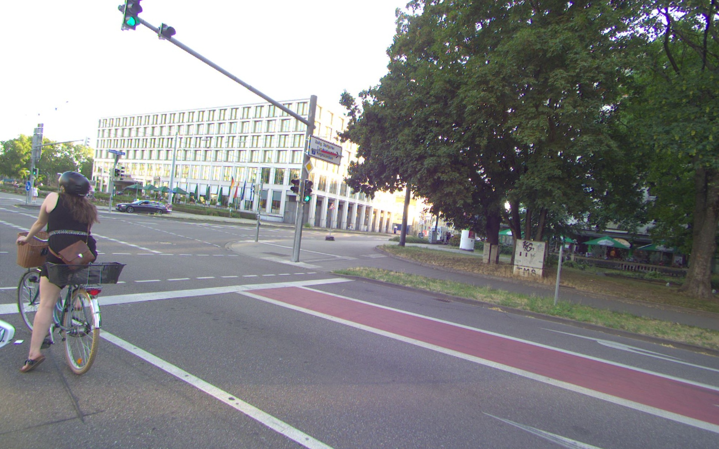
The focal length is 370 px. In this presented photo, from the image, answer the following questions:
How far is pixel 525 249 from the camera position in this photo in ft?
51.8

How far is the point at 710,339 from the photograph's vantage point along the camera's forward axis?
27.7 ft

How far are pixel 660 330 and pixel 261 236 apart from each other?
22.3 m

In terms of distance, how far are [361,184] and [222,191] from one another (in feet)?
209

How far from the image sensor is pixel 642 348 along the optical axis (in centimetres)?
733

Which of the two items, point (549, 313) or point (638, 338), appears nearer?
point (638, 338)

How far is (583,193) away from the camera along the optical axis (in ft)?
41.8

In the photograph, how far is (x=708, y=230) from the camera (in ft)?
45.9

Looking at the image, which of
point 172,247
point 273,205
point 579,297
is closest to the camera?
point 579,297

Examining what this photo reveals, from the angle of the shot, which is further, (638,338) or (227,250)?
(227,250)

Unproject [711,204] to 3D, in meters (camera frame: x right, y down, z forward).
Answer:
(13.15, -1.07, 13.87)

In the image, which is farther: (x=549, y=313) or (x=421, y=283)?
(x=421, y=283)

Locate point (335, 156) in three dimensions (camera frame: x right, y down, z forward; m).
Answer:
(-1.06, -3.09, 15.31)

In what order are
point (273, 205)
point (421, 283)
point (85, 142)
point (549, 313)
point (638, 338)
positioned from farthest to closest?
point (273, 205)
point (85, 142)
point (421, 283)
point (549, 313)
point (638, 338)

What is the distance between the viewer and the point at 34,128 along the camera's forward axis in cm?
3515

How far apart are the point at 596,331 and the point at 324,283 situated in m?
6.81

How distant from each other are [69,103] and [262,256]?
1312 centimetres

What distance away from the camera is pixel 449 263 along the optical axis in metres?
18.3

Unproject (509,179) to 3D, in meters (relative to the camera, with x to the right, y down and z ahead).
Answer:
(6.50, -2.31, 16.17)

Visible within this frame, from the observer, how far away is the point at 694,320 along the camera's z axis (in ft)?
36.2

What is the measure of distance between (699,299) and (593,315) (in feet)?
26.4

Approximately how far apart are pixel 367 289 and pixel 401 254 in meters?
10.5

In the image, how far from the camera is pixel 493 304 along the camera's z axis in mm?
9862
